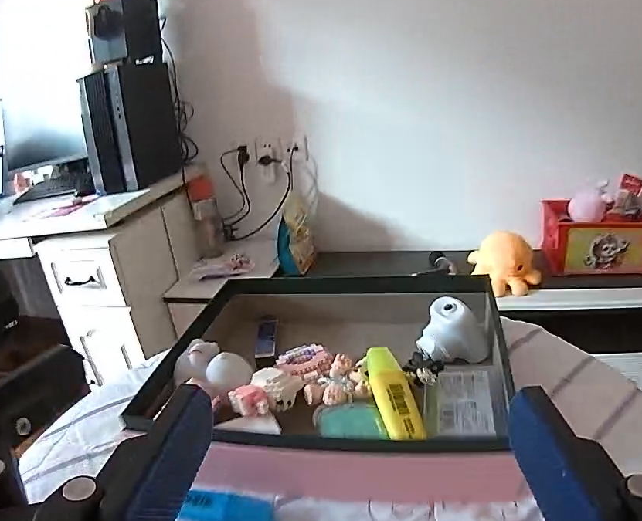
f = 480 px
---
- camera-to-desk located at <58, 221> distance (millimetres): 1153
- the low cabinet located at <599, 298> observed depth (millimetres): 1071
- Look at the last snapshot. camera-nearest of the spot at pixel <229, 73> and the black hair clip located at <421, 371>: black hair clip located at <421, 371>
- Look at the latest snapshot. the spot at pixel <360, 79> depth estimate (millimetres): 1350
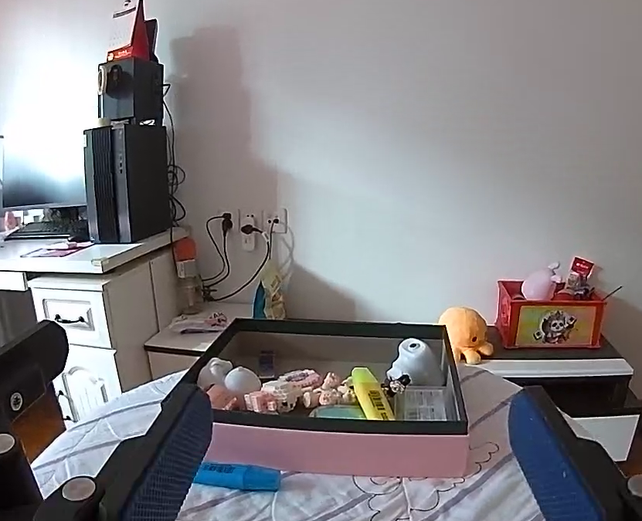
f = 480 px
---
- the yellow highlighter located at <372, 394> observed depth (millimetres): 436
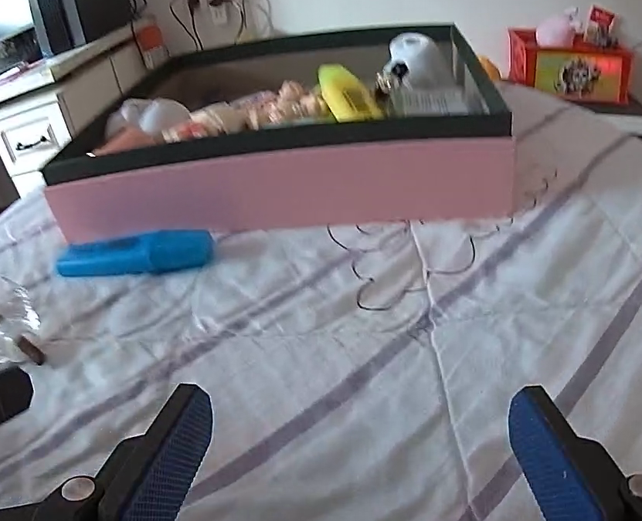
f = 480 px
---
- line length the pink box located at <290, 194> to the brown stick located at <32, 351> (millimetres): 157
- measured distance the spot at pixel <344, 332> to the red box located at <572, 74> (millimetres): 1215
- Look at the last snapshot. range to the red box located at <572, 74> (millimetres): 1074
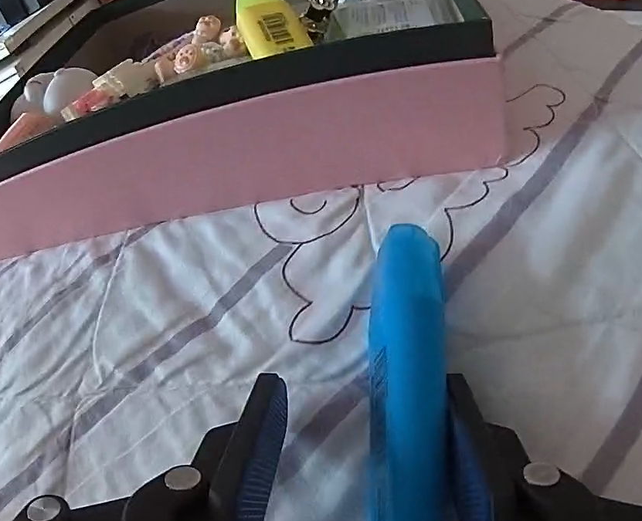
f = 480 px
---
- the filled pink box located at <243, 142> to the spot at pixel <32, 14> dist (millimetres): 1216
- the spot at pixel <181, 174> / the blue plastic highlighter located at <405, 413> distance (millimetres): 130
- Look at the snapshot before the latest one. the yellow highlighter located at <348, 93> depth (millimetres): 270
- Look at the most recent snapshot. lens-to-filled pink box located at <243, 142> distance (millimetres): 169
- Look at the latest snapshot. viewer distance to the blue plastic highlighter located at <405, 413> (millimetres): 96
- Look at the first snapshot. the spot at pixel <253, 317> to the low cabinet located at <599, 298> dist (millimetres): 959
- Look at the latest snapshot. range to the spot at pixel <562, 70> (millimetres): 196
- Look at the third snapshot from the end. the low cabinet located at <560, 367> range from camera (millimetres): 1218
